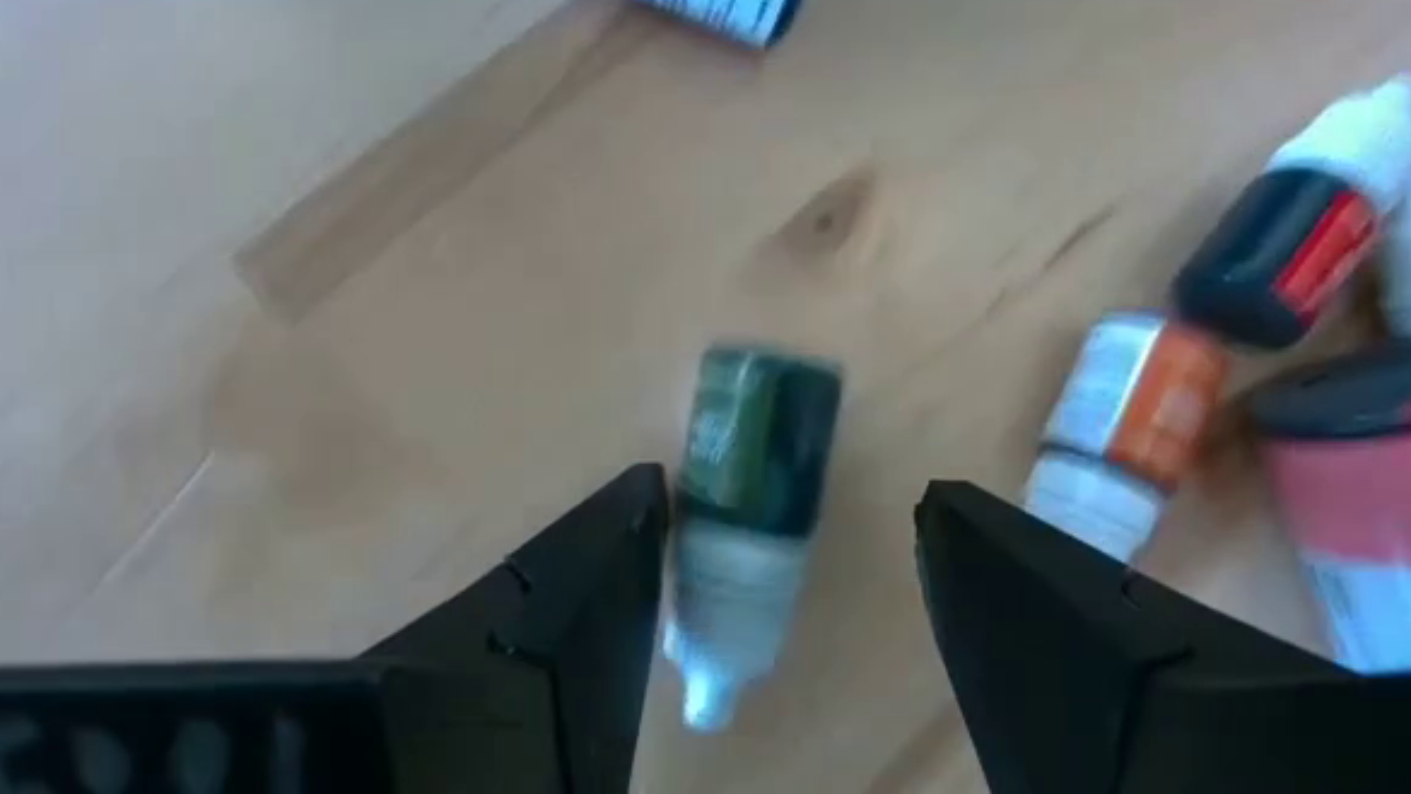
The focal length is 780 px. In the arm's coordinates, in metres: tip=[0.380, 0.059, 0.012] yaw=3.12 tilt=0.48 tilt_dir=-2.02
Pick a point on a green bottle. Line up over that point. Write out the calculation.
Green bottle: pixel (748, 486)
Where the gripper would land: (794, 503)
Gap right in the image ≈ -0.009 m
Gap up in the image ≈ 0.004 m
Image right, in the arm's axes = (cos(yaw), sin(yaw)) = (cos(3.12), sin(3.12)) = (-1.000, 0.022)
Image up, in the arm's axes = (-sin(yaw), cos(yaw)) = (-0.022, -1.000)
Move = gap right * image right + gap up * image up = -0.009 * (-1.000, 0.022) + 0.004 * (-0.022, -1.000) = (0.009, -0.004) m
Target = tip + move = (0.380, 0.059) + (0.009, -0.004) = (0.389, 0.055) m
Length of the move = sqrt(0.009^2 + (-0.004)^2) = 0.010 m
Lined up before the move (within 0.02 m)? 0.010 < 0.02, so yes
